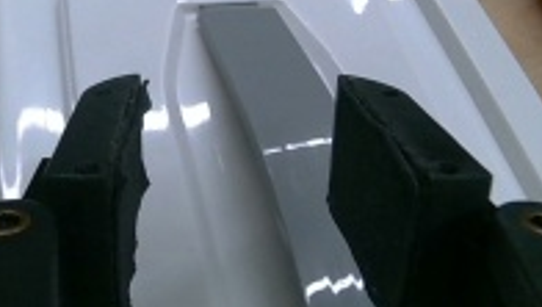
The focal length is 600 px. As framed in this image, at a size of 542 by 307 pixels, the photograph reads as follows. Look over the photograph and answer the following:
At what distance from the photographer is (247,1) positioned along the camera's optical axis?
0.184m

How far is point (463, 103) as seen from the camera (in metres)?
0.190

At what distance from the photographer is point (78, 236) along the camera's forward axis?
2.96 inches

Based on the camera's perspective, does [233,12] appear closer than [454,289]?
No

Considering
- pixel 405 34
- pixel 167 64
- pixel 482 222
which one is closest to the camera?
pixel 482 222

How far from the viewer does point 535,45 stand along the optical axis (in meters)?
0.411

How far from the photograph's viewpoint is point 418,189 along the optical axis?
0.078 metres

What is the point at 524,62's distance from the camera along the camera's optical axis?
400mm

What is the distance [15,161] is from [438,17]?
13.8 cm

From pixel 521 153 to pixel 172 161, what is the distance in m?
0.099

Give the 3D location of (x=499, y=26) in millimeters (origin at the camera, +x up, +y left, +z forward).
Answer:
(84, -148, 411)

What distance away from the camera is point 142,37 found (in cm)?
16.6

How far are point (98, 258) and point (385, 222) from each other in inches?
1.55

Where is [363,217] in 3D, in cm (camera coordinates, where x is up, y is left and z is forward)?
(-0.9, -1.3, 9.4)

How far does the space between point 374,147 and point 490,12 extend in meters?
0.364

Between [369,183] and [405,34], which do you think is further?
[405,34]

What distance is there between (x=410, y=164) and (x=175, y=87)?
0.094m

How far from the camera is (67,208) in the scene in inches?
2.91

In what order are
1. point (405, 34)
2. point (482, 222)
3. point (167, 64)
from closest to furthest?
point (482, 222), point (167, 64), point (405, 34)

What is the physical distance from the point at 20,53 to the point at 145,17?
0.037 m

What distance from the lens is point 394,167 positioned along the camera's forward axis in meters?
0.084

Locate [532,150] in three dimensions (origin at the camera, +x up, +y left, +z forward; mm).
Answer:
(1, -72, 180)
